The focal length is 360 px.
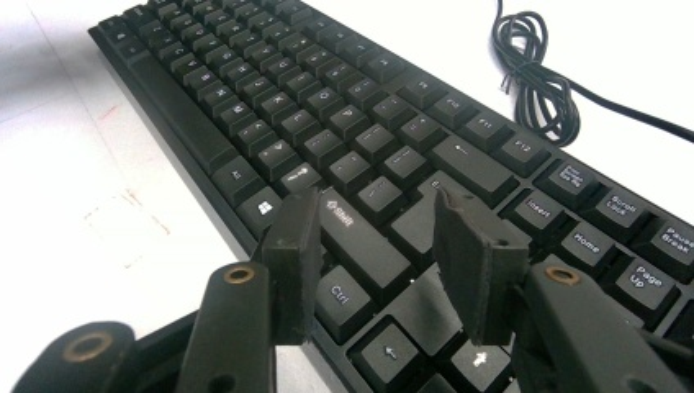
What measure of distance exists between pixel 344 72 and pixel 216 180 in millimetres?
87

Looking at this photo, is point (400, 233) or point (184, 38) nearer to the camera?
point (400, 233)

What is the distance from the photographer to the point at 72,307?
0.145 m

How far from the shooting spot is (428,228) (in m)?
0.132

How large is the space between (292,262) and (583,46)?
0.250 metres

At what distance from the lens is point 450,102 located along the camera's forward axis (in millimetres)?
168

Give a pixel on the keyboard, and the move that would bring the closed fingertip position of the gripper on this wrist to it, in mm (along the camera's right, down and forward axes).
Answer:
(287, 107), offset (-38, -51, 65)

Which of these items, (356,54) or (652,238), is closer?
(652,238)

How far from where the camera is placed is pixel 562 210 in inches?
5.14

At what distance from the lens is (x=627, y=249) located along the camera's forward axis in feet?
0.402

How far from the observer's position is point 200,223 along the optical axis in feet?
0.544

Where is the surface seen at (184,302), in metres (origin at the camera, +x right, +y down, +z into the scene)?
(-0.066, 0.043, 0.144)

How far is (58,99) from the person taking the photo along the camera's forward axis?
23.1 centimetres

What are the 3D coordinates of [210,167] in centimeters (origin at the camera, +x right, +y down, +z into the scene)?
(-6.2, -1.3, 16.2)

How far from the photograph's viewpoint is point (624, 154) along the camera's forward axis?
6.81 inches

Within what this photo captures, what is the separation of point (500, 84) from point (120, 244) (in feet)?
0.717

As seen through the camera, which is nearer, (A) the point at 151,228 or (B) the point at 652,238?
(B) the point at 652,238

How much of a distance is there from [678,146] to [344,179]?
6.57 inches
